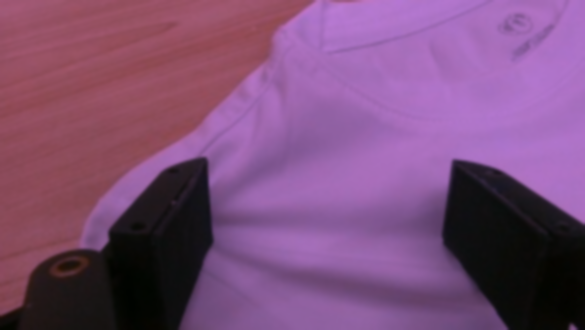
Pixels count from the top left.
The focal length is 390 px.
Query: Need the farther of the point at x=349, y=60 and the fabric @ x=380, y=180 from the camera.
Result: Of the point at x=349, y=60 and the fabric @ x=380, y=180, the camera is farther from the point at x=349, y=60.
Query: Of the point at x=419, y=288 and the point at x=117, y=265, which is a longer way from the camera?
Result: Of the point at x=419, y=288 and the point at x=117, y=265, the camera is farther from the point at x=419, y=288.
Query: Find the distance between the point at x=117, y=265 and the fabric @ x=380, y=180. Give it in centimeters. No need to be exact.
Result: Taking depth into account, the point at x=117, y=265 and the fabric @ x=380, y=180 are 7cm apart.
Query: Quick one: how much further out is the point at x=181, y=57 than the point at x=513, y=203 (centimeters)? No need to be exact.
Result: Measured from the camera, the point at x=181, y=57 sits behind the point at x=513, y=203 by 7cm.
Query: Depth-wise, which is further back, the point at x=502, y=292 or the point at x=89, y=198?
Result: Of the point at x=502, y=292 and the point at x=89, y=198, the more remote from the camera is the point at x=89, y=198.
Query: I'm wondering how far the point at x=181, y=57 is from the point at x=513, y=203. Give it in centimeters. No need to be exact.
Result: The distance from the point at x=513, y=203 to the point at x=181, y=57 is 11cm.
